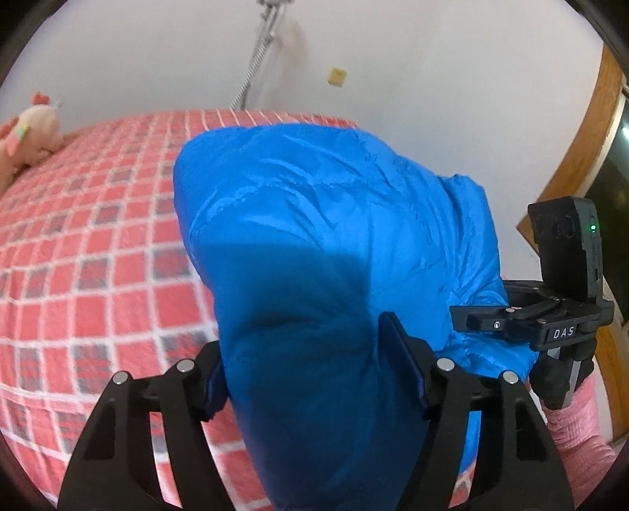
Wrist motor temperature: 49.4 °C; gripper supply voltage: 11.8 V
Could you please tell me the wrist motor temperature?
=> 49.4 °C
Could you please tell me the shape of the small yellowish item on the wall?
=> Roughly square
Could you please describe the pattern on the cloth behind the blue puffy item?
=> It has a red and white checked pattern with some greyish squares.
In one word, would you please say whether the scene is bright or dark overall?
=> Bright
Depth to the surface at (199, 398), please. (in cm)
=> approx. 6.2 centimetres
